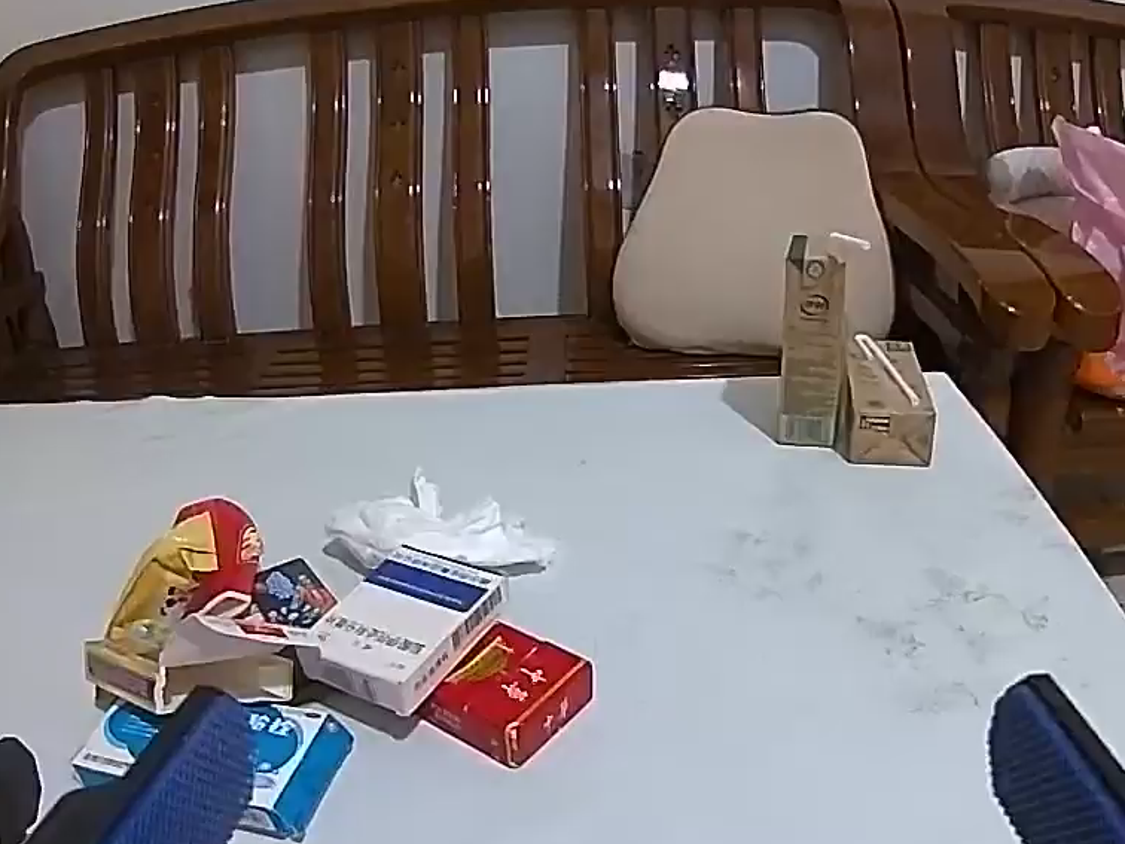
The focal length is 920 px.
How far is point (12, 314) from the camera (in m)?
1.446
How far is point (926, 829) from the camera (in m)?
0.328
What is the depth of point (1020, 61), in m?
1.478
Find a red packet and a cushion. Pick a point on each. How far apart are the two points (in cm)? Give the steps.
Red packet: pixel (517, 688), depth ≈ 37.9 cm
Cushion: pixel (740, 183), depth ≈ 134.4 cm
Difference in the image plane ≈ 53.5 cm
Depth difference = 134.4 - 37.9 = 96.5 cm
Total distance = sqrt(difference in the image plane^2 + depth difference^2) = sqrt(53.5^2 + 96.5^2) = 110.3 cm
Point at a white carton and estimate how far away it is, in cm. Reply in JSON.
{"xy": [417, 614], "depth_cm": 39.3}
